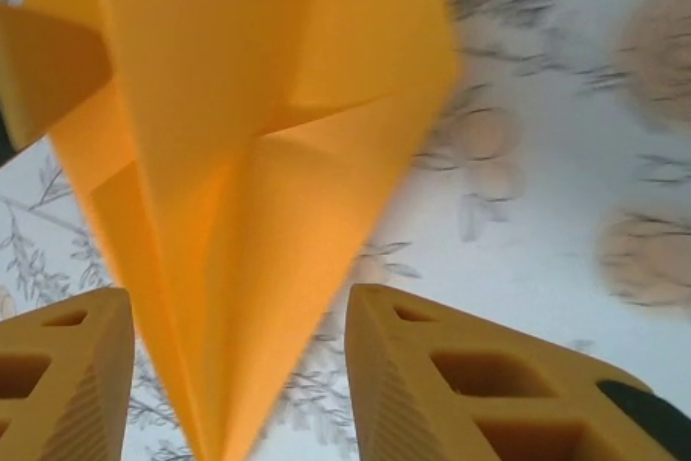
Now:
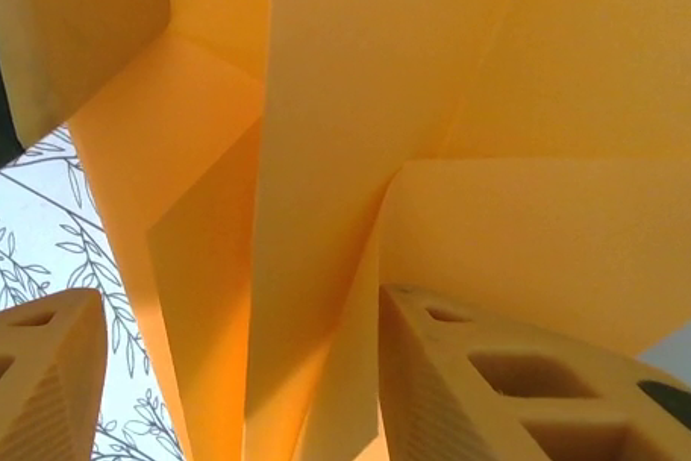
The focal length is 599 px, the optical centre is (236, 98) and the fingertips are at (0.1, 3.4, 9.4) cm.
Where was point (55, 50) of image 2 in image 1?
[30, 101]
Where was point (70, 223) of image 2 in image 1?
[78, 238]
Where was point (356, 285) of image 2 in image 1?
[246, 248]
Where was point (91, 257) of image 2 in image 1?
[93, 260]
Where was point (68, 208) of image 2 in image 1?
[77, 227]
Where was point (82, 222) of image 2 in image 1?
[86, 236]
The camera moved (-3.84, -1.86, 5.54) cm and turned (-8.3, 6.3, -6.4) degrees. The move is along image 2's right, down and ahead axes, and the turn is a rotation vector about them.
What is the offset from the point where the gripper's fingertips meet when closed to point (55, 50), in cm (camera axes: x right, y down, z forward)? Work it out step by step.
Match in image 1: (30, 101)
Lens distortion: small
With the camera's turn undone = (30, 101) rotated by (8.3, -6.3, 6.4) degrees = (-44, -16)
Disparity in x = -44 − 55 = -99 px
Pixels from centre = -44 − 236 = -280 px
Depth = (focal length × move right − pixels from centre × move ahead) ÷ disparity = (599 × (-3.84) − (-280) × 5.54) ÷ (-99) = (-2300.16 − (-1551.2)) ÷ (-99) = -748.96 ÷ (-99) = 7.6 cm
Right of the camera = (x − centre x) × depth ÷ focal length = (55 − 236) × 7.6 ÷ 599 = -2.3 cm
Down from the camera = (y − centre y) × depth ÷ focal length = (50 − 98) × 7.6 ÷ 599 = -0.6 cm
Offset = (right, down, depth) − fingertips = (-2.3, -0.6, 7.6) − (0.1, 3.4, 9.4) = (-2.4, -4.0, -1.8) cm
Between the fingers? no
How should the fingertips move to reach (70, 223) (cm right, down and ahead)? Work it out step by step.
Match in image 1: (78, 238)
Lens distortion: small
With the camera's turn undone = (78, 238) rotated by (8.3, -6.3, 6.4) degrees = (-1, 130)
Disparity in y = 130 − 223 = -93 px
Pixels from centre = 130 − 98 = 32 px
Depth = (focal length × move down − pixels from centre × move ahead) ÷ disparity = (599 × (-1.86) − 32 × 5.54) ÷ (-93) = (-1114.14 − 177.28) ÷ (-93) = -1291.42 ÷ (-93) = 13.9 cm
Right of the camera = (x − centre x) × depth ÷ focal length = (70 − 236) × 13.9 ÷ 599 = -3.9 cm
Down from the camera = (y − centre y) × depth ÷ focal length = (223 − 98) × 13.9 ÷ 599 = 2.9 cm
Offset = (right, down, depth) − fingertips = (-3.9, 2.9, 13.9) − (0.1, 3.4, 9.4) = (-4.0, -0.5, 4.5) cm
Between the fingers? no
